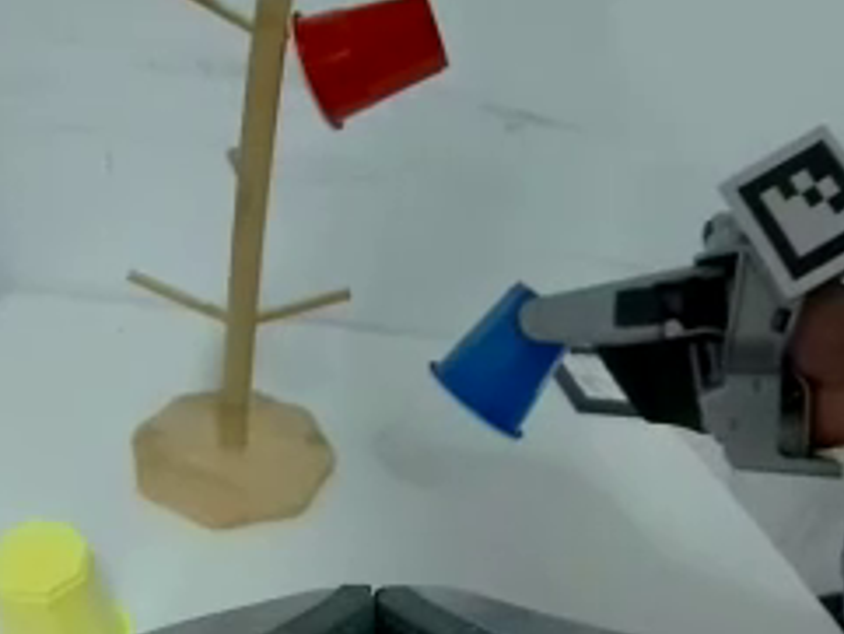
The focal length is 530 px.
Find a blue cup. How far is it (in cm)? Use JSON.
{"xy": [495, 359], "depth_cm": 29.3}
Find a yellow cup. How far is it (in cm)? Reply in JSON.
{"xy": [50, 579], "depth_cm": 20.6}
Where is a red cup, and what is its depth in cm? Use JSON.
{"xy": [372, 57], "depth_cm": 27.0}
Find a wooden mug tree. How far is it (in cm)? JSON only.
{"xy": [239, 331], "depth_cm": 36.0}
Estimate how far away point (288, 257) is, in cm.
61.9
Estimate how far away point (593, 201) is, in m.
0.617
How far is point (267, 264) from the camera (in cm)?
62.0
